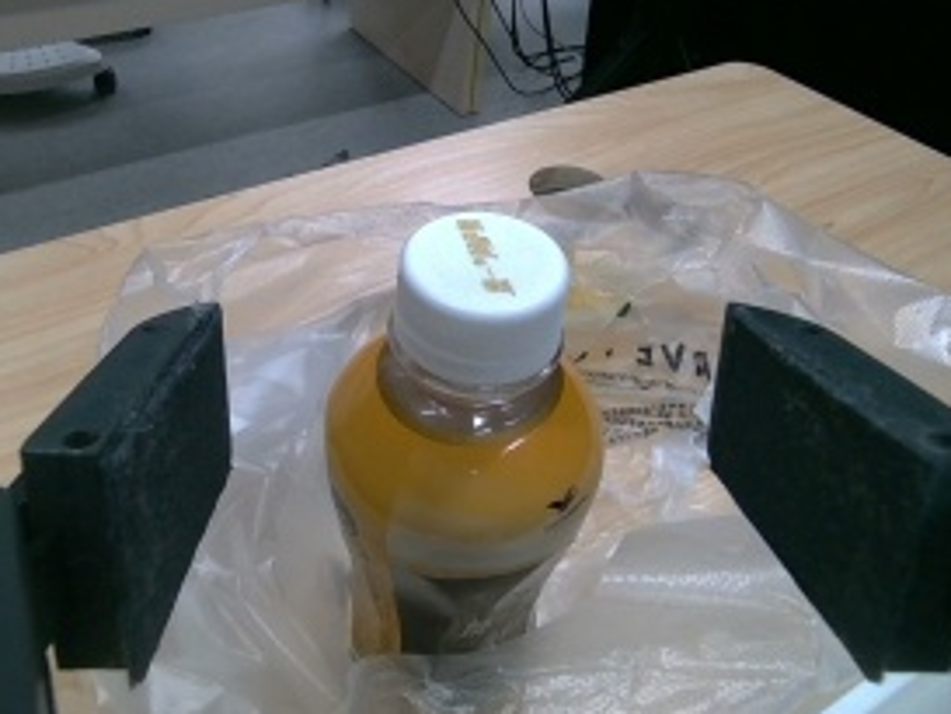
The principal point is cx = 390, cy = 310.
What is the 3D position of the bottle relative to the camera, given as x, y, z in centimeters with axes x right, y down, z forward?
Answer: (1.3, 2.6, 13.8)
